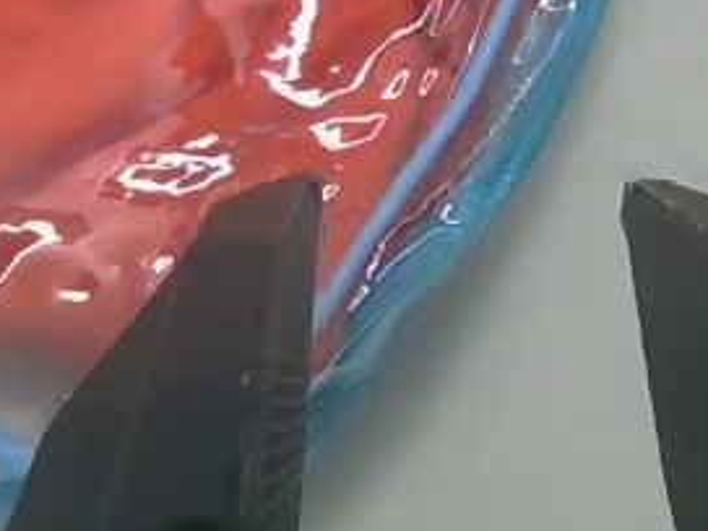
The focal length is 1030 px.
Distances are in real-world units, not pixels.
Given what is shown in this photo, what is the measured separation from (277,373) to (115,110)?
0.134m

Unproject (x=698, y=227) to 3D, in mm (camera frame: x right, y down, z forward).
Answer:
(27, -3, 79)

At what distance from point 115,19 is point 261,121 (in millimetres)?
41

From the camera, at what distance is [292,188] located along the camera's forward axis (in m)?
0.089

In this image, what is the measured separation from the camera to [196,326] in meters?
0.070

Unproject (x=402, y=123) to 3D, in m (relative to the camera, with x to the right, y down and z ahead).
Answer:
(0.009, -0.026, 0.185)

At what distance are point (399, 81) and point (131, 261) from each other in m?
0.060

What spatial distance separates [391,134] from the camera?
184 mm

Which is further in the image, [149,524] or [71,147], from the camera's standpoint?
[71,147]

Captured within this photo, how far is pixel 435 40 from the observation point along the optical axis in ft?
0.643

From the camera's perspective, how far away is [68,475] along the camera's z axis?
0.064m

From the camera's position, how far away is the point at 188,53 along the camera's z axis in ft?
0.654

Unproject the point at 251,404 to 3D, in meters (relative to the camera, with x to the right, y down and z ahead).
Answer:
(-0.006, 0.009, 0.066)

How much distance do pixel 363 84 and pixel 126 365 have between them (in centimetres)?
12.8

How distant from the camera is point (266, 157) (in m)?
0.185

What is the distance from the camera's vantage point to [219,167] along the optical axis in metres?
0.185

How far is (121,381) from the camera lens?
0.069m

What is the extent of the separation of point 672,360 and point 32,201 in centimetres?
13.3

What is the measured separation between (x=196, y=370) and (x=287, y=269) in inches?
0.52
